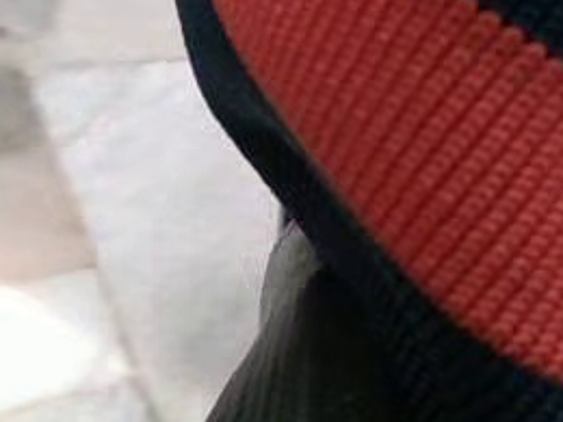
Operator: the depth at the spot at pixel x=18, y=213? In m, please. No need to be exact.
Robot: Roughly 0.87 metres.
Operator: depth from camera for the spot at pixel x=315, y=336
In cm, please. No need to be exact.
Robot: About 6 centimetres from the camera.
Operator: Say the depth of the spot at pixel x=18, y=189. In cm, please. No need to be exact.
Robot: Close to 88 centimetres.
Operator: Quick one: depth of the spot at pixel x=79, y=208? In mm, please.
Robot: Around 872 millimetres.
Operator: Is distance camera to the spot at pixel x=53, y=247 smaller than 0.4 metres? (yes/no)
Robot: No
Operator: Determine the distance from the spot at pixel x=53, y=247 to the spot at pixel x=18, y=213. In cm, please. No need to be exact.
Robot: The distance is about 5 centimetres.
